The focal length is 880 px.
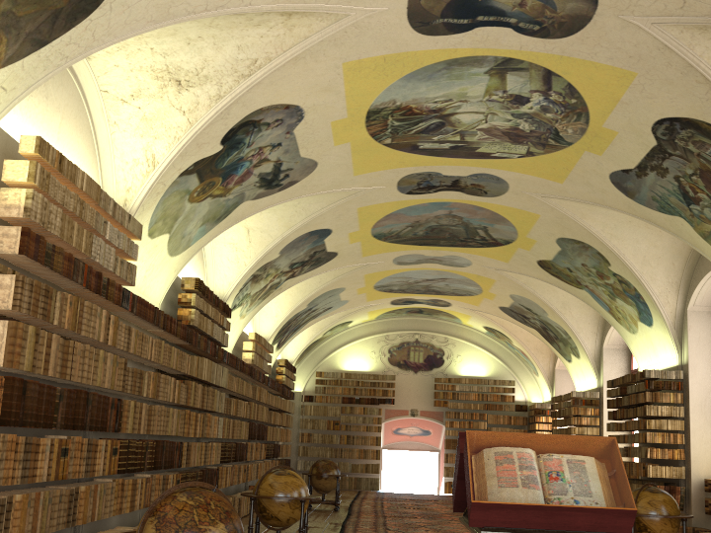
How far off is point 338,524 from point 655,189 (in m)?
10.3

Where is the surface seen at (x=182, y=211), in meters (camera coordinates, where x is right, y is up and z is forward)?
(-2.89, 0.91, 14.67)

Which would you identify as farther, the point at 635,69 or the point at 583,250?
the point at 583,250

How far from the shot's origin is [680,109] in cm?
1292

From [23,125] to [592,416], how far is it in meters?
22.6

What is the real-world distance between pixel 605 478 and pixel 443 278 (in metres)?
22.8

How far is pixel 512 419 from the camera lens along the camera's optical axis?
120 feet

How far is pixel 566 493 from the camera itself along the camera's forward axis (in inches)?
264

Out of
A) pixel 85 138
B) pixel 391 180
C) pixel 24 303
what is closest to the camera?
pixel 24 303

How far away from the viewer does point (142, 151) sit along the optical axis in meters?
12.8

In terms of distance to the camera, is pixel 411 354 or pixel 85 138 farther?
pixel 411 354

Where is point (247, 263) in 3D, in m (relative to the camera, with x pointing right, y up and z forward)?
(-2.53, 0.08, 20.49)

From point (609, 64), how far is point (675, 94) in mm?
1076

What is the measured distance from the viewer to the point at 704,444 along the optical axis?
19574mm

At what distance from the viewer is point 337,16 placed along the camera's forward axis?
11314 mm

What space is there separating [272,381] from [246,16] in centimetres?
1884

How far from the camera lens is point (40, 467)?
9403 millimetres

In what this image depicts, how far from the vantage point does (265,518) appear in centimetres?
1359

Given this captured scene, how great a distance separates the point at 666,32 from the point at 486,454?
6.84m

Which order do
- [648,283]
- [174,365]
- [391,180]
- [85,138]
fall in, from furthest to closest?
[648,283] → [391,180] → [174,365] → [85,138]

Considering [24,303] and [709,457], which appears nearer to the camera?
[24,303]

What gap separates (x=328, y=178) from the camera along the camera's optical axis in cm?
1751

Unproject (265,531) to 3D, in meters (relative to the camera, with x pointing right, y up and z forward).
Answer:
(-1.84, -5.41, 17.84)
